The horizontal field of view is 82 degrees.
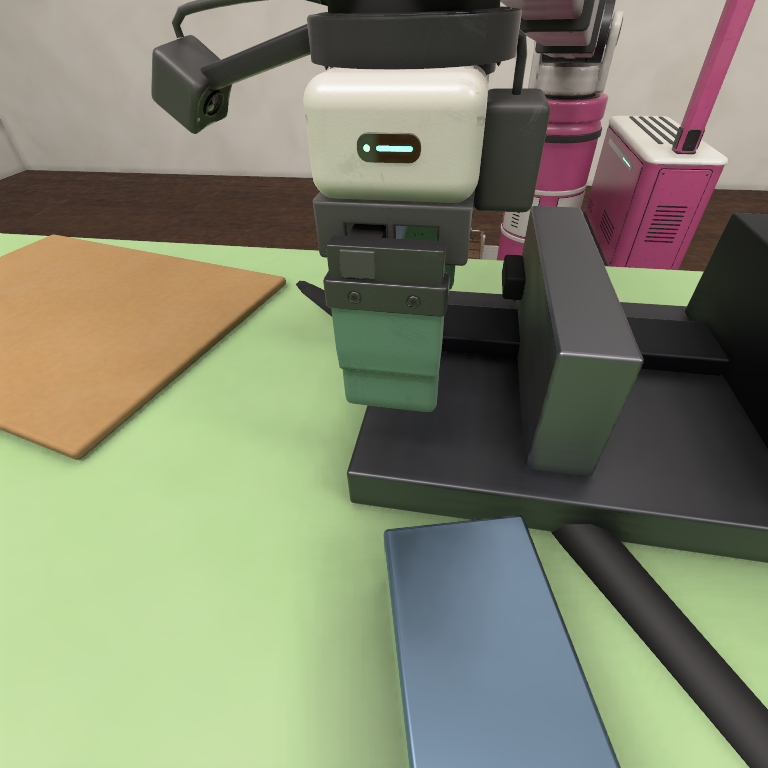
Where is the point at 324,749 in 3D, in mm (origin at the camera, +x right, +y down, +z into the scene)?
(-20, 124, 150)

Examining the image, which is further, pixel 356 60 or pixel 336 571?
pixel 336 571

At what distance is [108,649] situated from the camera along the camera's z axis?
0.176 m

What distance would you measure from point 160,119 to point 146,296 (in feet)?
12.197

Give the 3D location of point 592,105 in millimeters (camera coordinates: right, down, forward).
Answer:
(523, -699, 1109)

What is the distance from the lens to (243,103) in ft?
10.092

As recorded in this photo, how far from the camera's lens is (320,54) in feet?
0.454

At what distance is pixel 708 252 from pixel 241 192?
2854 millimetres

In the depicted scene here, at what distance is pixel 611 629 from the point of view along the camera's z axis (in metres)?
0.176

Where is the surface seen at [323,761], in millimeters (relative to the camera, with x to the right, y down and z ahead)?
(-20, 126, 148)

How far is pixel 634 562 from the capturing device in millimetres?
188

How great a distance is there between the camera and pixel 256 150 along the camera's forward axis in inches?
128.58

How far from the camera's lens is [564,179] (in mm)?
1216

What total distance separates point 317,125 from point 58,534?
22.1cm

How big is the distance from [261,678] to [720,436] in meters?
0.234

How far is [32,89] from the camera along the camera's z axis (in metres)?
3.274

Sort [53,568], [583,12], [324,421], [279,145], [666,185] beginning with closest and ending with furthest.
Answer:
1. [53,568]
2. [324,421]
3. [583,12]
4. [666,185]
5. [279,145]

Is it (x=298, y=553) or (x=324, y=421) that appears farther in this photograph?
(x=324, y=421)

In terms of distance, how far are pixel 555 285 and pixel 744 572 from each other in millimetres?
149

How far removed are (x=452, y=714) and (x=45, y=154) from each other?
4846 millimetres

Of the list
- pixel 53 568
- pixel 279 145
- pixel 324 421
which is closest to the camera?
pixel 53 568

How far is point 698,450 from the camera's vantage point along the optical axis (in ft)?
0.694

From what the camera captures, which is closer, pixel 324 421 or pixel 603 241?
pixel 324 421
